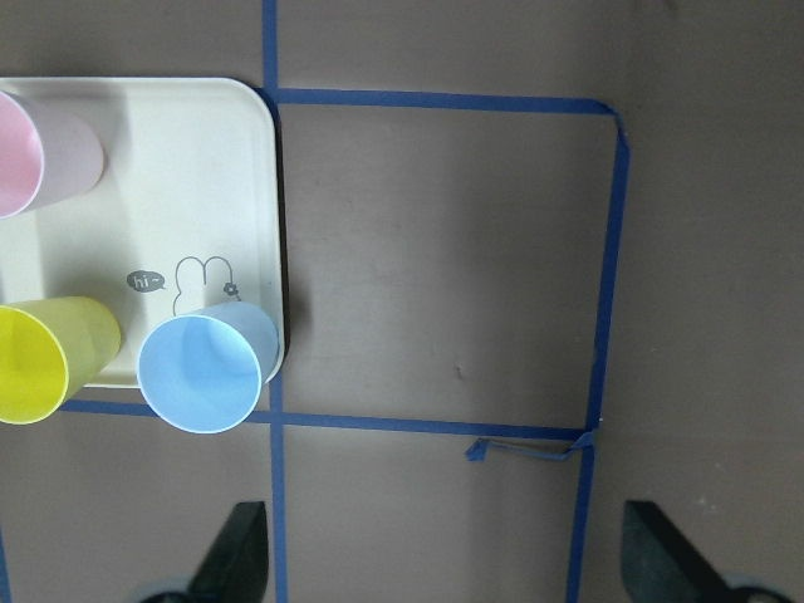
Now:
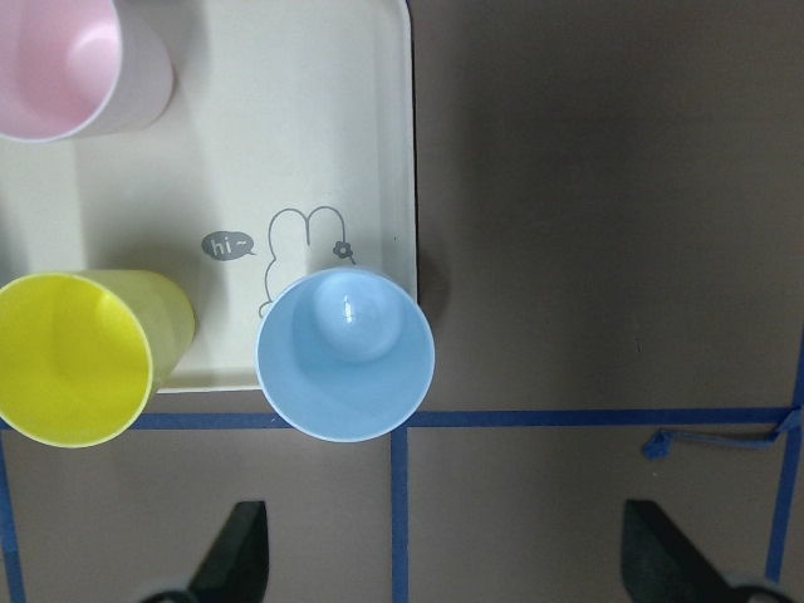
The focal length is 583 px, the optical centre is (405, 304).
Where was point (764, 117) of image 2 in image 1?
[554, 202]
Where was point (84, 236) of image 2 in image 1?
[42, 270]
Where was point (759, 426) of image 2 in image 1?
[558, 442]
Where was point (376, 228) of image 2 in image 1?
[255, 273]
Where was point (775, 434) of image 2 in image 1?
[571, 449]
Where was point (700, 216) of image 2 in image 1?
[505, 276]
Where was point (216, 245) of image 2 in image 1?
[137, 280]
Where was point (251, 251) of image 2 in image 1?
[163, 286]
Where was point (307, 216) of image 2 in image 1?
[203, 263]
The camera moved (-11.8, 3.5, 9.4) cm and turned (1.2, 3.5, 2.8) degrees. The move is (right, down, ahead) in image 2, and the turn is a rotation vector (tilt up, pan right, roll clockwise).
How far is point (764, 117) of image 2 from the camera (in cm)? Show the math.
In image 1: (554, 202)
Lens distortion: small
Without the rotation = (554, 202) rotated by (-1.2, -3.5, -2.8) degrees = (511, 210)
Shift in x = 511 - 764 = -253 px
Pixels from centre = 511 - 405 = 106 px
Depth = (focal length * move right - pixels from centre * move ahead) / shift = (583 * (-11.8) - 106 * 9.4) / (-253) = (-6879.4 - 996.4) / (-253) = -7875.8 / (-253) = 31.1 cm
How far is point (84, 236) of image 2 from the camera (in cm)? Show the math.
In image 1: (42, 270)
Lens distortion: small
Without the rotation = (42, 270) rotated by (-1.2, -3.5, -2.8) degrees = (-10, 300)
Shift in x = -10 - 84 = -94 px
Pixels from centre = -10 - 405 = -415 px
Depth = (focal length * move right - pixels from centre * move ahead) / shift = (583 * (-11.8) - (-415) * 9.4) / (-94) = (-6879.4 - (-3901)) / (-94) = -2978.4 / (-94) = 31.7 cm
